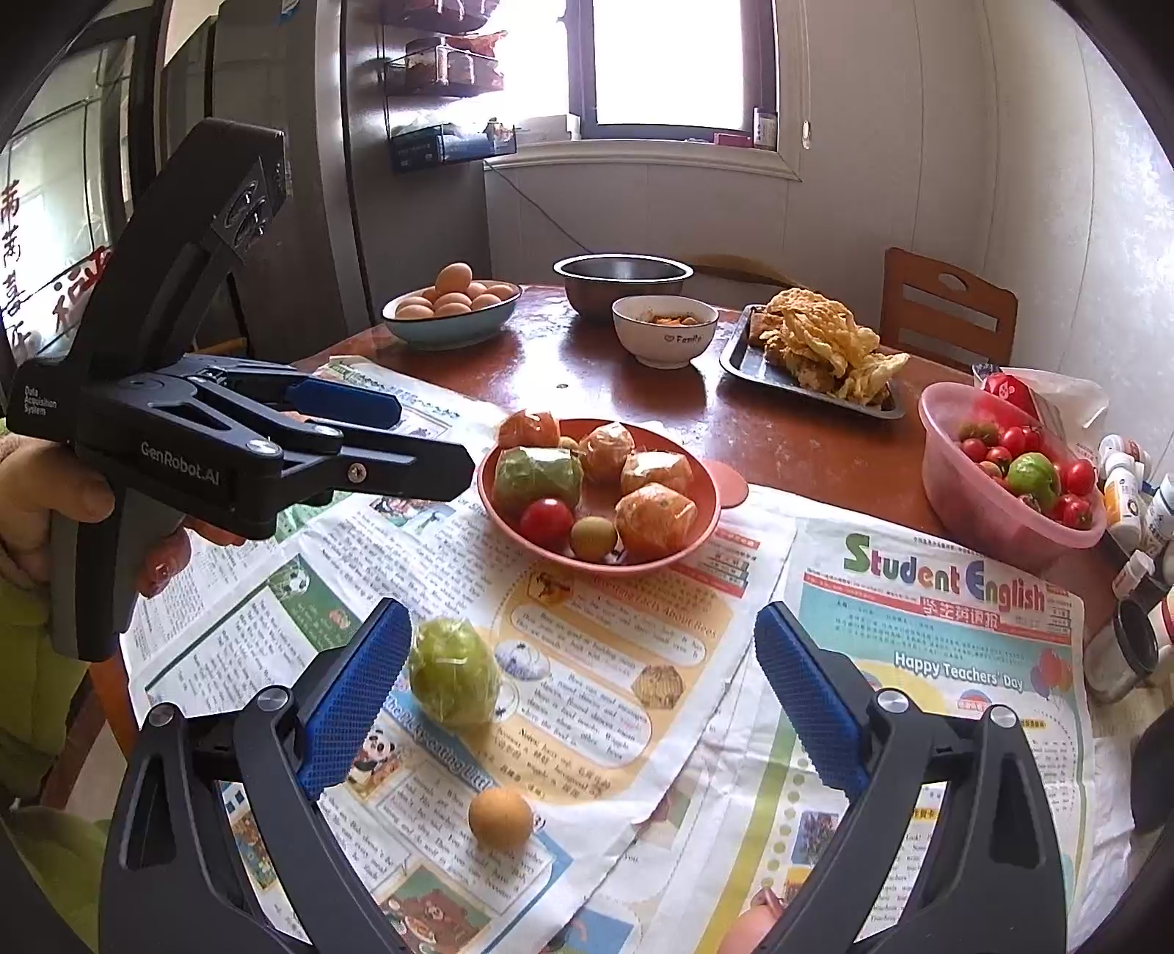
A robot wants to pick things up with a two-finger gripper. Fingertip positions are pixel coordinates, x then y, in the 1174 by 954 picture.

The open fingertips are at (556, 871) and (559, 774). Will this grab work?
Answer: No

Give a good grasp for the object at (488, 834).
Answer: [[467, 861], [540, 781]]

